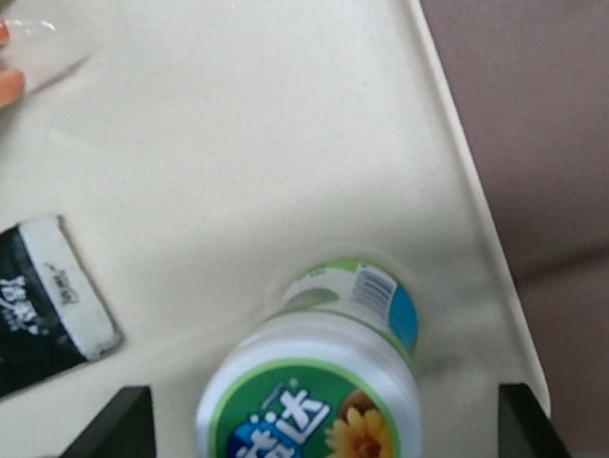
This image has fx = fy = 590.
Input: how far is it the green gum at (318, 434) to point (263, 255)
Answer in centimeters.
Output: 9.1cm
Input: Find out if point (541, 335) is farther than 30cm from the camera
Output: no
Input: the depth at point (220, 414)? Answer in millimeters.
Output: Roughly 144mm.
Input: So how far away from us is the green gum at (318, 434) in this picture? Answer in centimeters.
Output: Somewhere near 14.1cm.
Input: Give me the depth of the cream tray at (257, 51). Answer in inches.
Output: Looks like 8.2in.
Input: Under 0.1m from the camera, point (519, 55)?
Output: no
